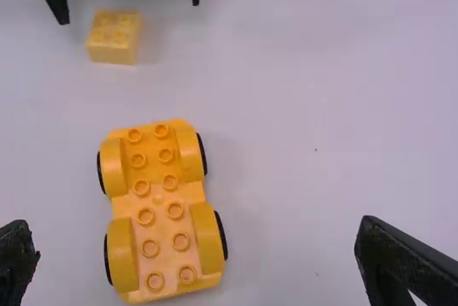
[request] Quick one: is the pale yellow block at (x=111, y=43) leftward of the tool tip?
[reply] yes
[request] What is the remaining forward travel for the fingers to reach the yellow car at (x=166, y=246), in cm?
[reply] That'd be 5.0cm.
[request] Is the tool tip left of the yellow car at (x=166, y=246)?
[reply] no
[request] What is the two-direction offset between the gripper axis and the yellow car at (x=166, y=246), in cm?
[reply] It's 1.4cm left and 5.8cm down in the gripper's frame.
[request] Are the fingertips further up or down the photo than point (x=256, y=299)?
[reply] In the photo, the fingertips appear further up.
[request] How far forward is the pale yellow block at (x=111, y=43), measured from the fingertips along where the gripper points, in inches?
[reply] 6.4in ahead.
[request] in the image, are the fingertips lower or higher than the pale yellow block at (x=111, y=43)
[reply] In the image, the fingertips appear lower than the pale yellow block at (x=111, y=43).
